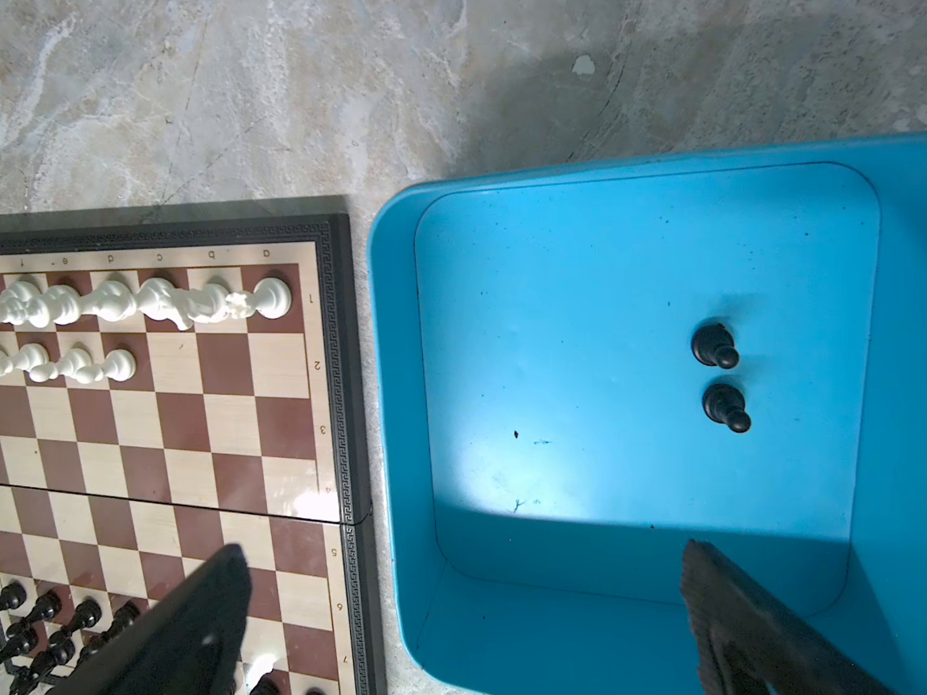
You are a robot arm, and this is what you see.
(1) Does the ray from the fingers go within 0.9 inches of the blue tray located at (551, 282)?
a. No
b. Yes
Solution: a.
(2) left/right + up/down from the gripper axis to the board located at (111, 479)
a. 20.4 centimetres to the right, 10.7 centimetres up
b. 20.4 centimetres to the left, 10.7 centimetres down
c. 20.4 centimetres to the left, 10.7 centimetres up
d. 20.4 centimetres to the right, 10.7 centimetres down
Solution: b.
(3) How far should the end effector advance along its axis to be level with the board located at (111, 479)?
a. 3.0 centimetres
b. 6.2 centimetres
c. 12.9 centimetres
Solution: c.
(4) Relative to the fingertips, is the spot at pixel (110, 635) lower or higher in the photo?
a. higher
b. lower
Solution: b.
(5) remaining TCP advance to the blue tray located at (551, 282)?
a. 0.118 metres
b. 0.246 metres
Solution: a.
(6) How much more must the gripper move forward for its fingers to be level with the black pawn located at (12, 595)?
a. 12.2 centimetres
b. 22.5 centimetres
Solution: a.
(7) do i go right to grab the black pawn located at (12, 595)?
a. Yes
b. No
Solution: b.
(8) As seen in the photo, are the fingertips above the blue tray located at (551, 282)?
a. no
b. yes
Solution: a.
